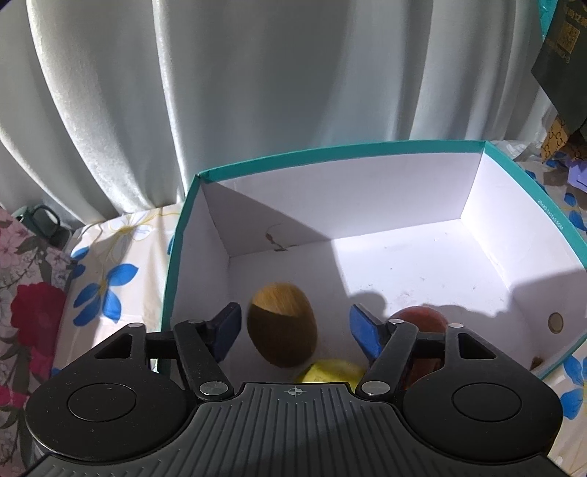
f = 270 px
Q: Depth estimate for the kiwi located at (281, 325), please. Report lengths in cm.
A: 16.1 centimetres, roughly.
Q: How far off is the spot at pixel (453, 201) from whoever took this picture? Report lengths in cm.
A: Around 26.7 centimetres.
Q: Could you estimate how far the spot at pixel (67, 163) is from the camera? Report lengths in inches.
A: Maybe 11.1 inches.
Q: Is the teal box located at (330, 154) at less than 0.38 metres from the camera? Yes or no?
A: yes
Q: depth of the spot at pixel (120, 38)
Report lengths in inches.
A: About 7.3 inches from the camera.
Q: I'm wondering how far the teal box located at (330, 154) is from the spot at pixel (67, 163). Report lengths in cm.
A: I get 36.1 centimetres.
